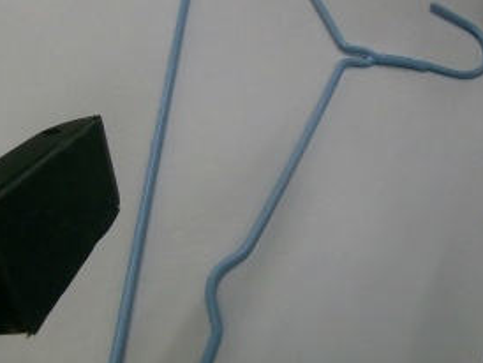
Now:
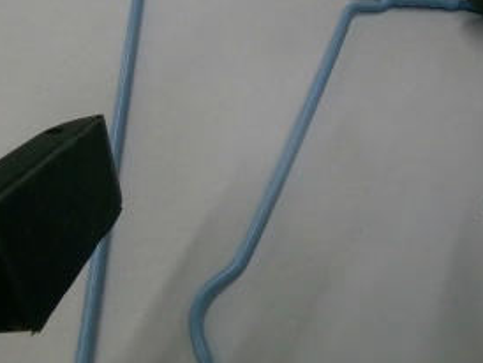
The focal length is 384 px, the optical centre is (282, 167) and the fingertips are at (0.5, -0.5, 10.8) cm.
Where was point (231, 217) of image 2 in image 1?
[244, 213]
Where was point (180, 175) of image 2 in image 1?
[205, 180]
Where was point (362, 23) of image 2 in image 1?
[351, 75]
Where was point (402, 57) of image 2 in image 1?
[382, 103]
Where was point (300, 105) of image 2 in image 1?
[300, 133]
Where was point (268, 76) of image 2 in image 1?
[277, 109]
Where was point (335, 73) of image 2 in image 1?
[329, 111]
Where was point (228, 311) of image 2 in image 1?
[236, 285]
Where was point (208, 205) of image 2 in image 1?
[226, 203]
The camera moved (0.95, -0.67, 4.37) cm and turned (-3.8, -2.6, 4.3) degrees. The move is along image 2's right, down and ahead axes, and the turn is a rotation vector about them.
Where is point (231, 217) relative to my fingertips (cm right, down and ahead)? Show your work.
Match in image 1: (244, 213)
Lens distortion: small
With the camera's turn undone = (244, 213) rotated by (3.8, 2.6, -4.3) degrees = (264, 189)
Disparity in x = 264 − 231 = 33 px
Pixels from centre = 264 − 282 = -18 px
Depth = (focal length × move right − pixels from centre × move ahead) / disparity = (384 × 0.95 − (-18) × 4.37) / 33 = (364.8 − (-78.66)) / 33 = 443.46 / 33 = 13.4 cm
Right of the camera = (x − centre x) × depth / focal length = (231 − 282) × 13.4 / 384 = -1.8 cm
Down from the camera = (y − centre y) × depth / focal length = (217 − 167) × 13.4 / 384 = 1.7 cm
From the fingertips = (right, down, depth) − fingertips = (-1.8, 1.7, 13.4) − (0.5, -0.5, 10.8) = (-2.3, 2.2, 2.6) cm
Between the fingers? no
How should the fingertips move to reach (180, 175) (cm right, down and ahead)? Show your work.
Match in image 1: (205, 180)
Lens distortion: small
With the camera's turn undone = (205, 180) rotated by (3.8, 2.6, -4.3) degrees = (223, 160)
Disparity in x = 223 − 180 = 43 px
Pixels from centre = 223 − 282 = -59 px
Depth = (focal length × move right − pixels from centre × move ahead) / disparity = (384 × 0.95 − (-59) × 4.37) / 43 = (364.8 − (-257.83)) / 43 = 622.63 / 43 = 14.5 cm
Right of the camera = (x − centre x) × depth / focal length = (180 − 282) × 14.5 / 384 = -3.9 cm
Down from the camera = (y − centre y) × depth / focal length = (175 − 167) × 14.5 / 384 = 0.3 cm
From the fingertips = (right, down, depth) − fingertips = (-3.9, 0.3, 14.5) − (0.5, -0.5, 10.8) = (-4.4, 0.8, 3.7) cm
Between the fingers? no
